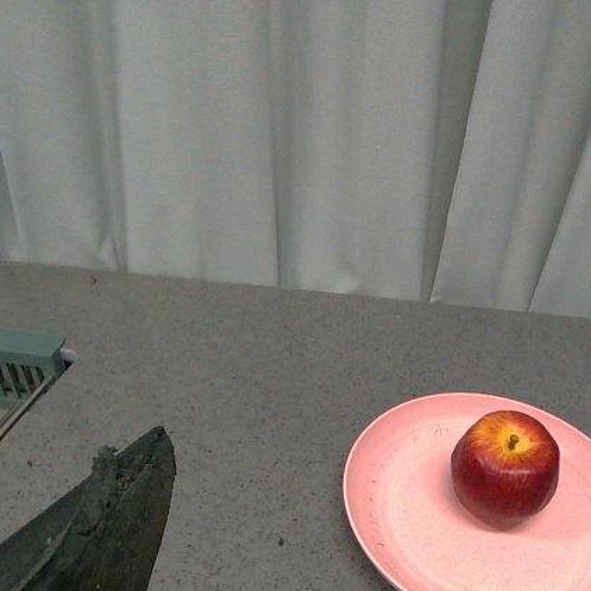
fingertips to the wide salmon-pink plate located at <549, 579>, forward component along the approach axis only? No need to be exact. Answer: The axial distance from the jaws to the wide salmon-pink plate located at <549, 579> is 0.18 m.
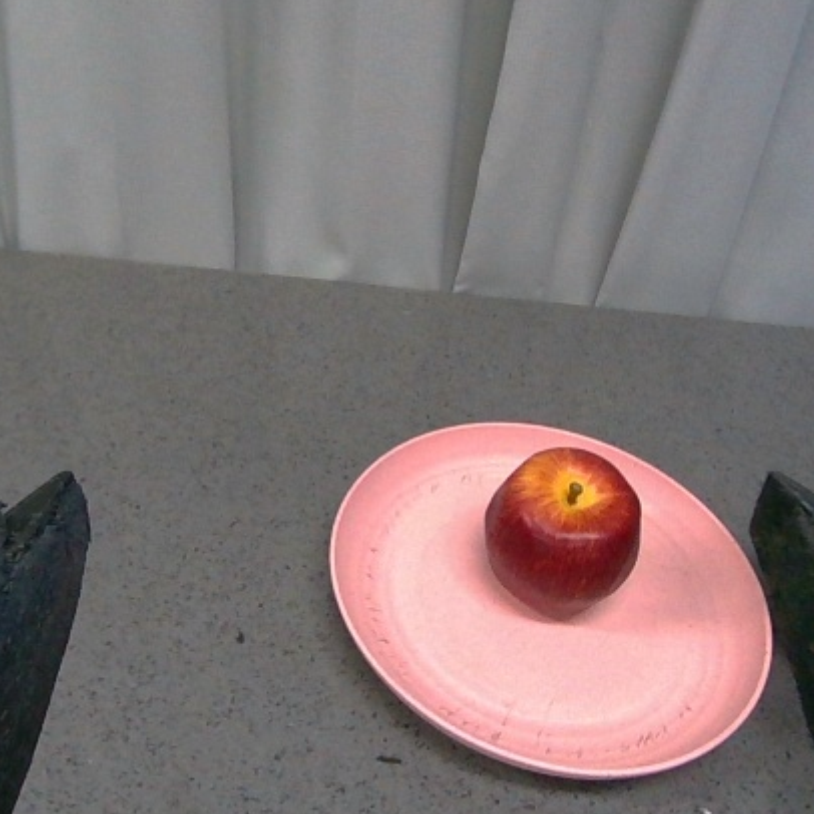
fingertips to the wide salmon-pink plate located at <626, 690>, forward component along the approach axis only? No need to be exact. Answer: The axial distance from the jaws to the wide salmon-pink plate located at <626, 690> is 0.18 m.
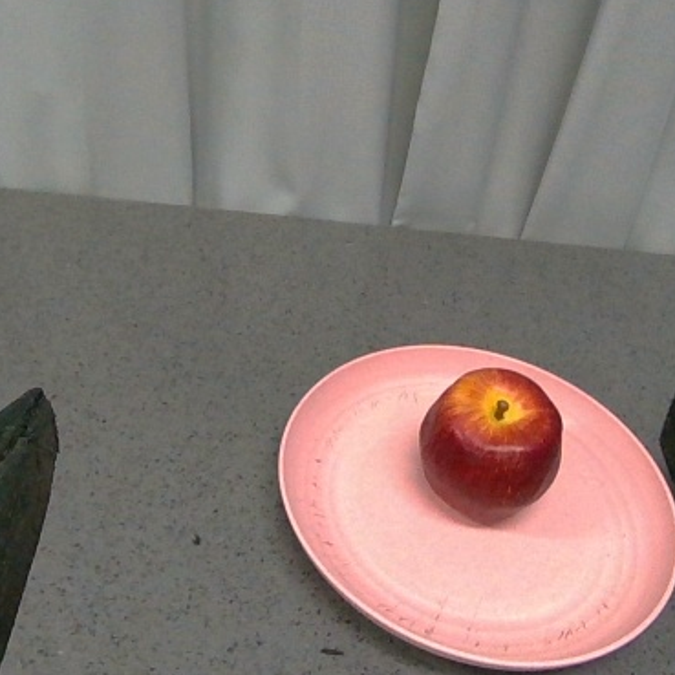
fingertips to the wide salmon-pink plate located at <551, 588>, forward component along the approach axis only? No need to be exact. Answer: The axial distance from the jaws to the wide salmon-pink plate located at <551, 588> is 0.18 m.
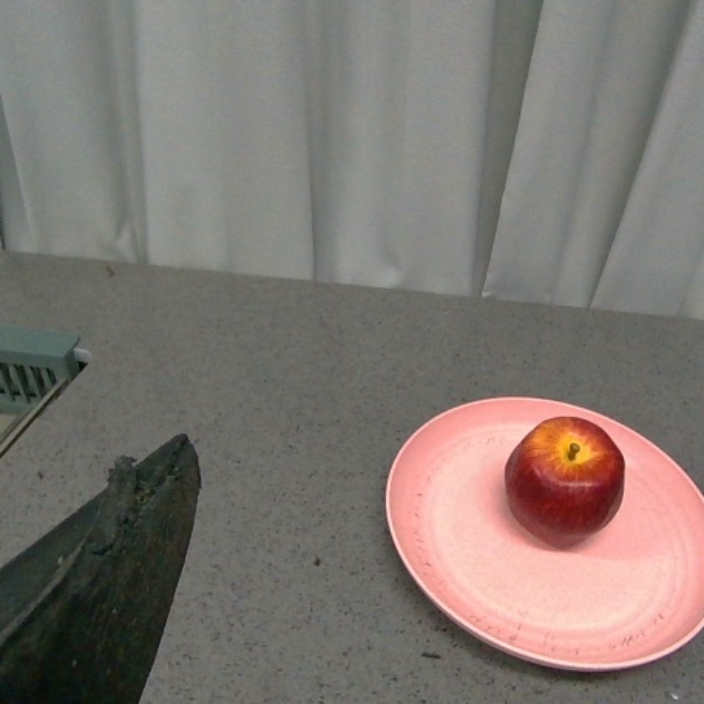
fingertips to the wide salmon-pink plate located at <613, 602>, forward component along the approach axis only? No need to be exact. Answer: The axial distance from the jaws to the wide salmon-pink plate located at <613, 602> is 0.18 m.
